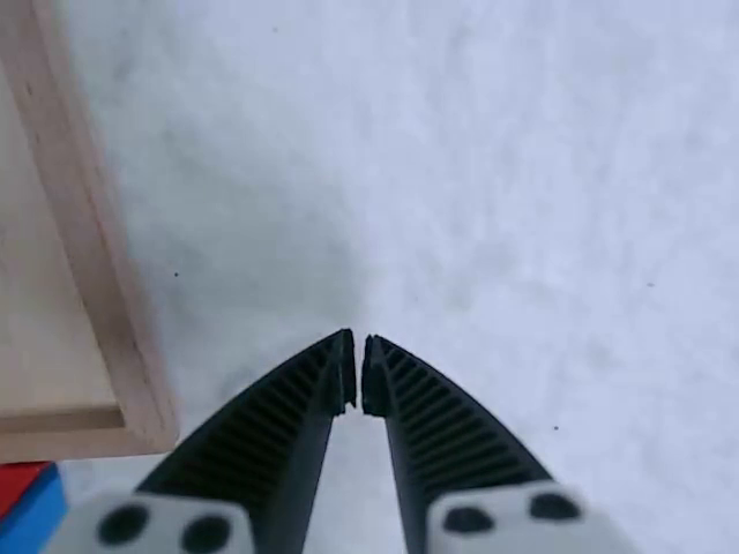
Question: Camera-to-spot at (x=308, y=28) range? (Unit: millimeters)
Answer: It's 108 millimeters away.

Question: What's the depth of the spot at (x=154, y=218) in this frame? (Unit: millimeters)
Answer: 123 millimeters or so.

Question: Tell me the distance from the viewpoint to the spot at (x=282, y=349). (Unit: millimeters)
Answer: The spot at (x=282, y=349) sits about 136 millimeters away.

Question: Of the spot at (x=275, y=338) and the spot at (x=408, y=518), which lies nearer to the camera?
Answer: The spot at (x=408, y=518) is nearer.

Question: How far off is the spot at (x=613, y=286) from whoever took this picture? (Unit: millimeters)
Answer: 128 millimeters or so.

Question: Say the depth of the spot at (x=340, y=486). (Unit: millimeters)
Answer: Estimated at 152 millimeters.

